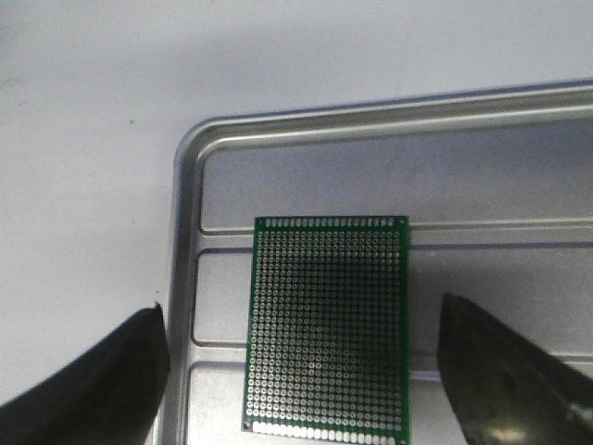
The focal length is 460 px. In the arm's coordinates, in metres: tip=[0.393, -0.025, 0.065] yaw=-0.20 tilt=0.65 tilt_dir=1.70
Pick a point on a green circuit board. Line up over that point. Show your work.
Green circuit board: pixel (326, 324)
Where the gripper would land: (342, 334)
Gap right in the image ≈ -0.006 m
Gap up in the image ≈ 0.003 m
Image right, in the arm's axes = (cos(yaw), sin(yaw)) = (cos(-0.20), sin(-0.20)) = (0.980, -0.199)
Image up, in the arm's axes = (-sin(yaw), cos(yaw)) = (0.199, 0.980)
Move = gap right × image right + gap up × image up = -0.006 × (0.980, -0.199) + 0.003 × (0.199, 0.980) = (-0.005, 0.004) m
Target = tip + move = (0.393, -0.025) + (-0.005, 0.004) = (0.388, -0.021) m
Distance to move = √((-0.005)² + 0.004²) = 0.006 m
Already lined up (within 0.02 m)? 0.006 < 0.02, so yes
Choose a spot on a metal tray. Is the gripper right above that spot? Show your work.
Metal tray: pixel (186, 279)
Where the gripper would land: (342, 334)
Gap right in the image ≈ -0.064 m
Gap up in the image ≈ 0.023 m
Image right, in the arm's axes = (cos(yaw), sin(yaw)) = (cos(-0.20), sin(-0.20)) = (0.980, -0.199)
Image up, in the arm's axes = (-sin(yaw), cos(yaw)) = (0.199, 0.980)
Move = gap right × image right + gap up × image up = -0.064 × (0.980, -0.199) + 0.023 × (0.199, 0.980) = (-0.058, 0.035) m
Target = tip + move = (0.393, -0.025) + (-0.058, 0.035) = (0.335, 0.010) m
Distance to move = √((-0.058)² + 0.035²) = 0.068 m
Lined up (within 0.02 m)? 0.068 ≥ 0.02, so no
